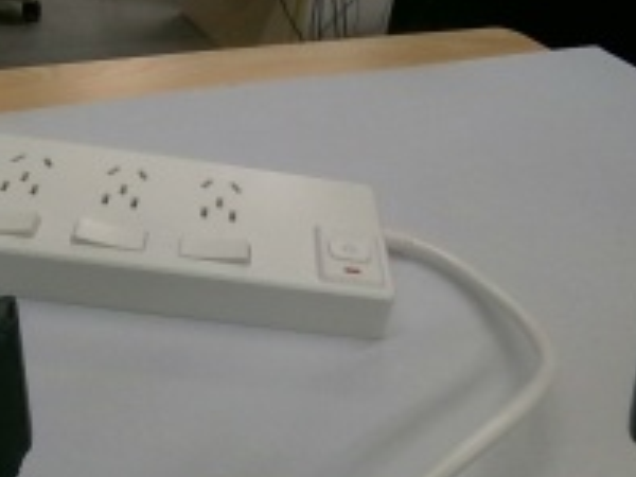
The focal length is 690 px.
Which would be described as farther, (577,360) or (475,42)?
(475,42)

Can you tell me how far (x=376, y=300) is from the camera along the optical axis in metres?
0.290

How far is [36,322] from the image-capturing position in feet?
0.878

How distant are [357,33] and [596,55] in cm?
127.2

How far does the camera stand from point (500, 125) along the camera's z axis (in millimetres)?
506

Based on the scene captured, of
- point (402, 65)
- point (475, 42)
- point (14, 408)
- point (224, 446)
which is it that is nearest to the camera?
point (14, 408)

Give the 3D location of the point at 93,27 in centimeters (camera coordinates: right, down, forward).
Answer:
(-66.1, -62.0, 201.6)

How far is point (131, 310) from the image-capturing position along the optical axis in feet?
0.927

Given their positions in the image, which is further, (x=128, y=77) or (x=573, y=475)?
(x=128, y=77)

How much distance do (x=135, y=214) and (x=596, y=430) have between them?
213 mm

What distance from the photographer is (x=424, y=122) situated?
1.589 ft

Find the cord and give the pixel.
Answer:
(497, 427)

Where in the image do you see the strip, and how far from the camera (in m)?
[131,230], 0.284 m

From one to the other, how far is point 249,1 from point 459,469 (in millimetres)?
1821

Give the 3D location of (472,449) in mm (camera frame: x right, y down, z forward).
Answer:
(45, 63, 205)

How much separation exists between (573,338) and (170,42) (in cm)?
188.5

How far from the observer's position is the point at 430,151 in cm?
45.3

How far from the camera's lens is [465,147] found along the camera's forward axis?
46.8 cm

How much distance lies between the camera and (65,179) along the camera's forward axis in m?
0.305
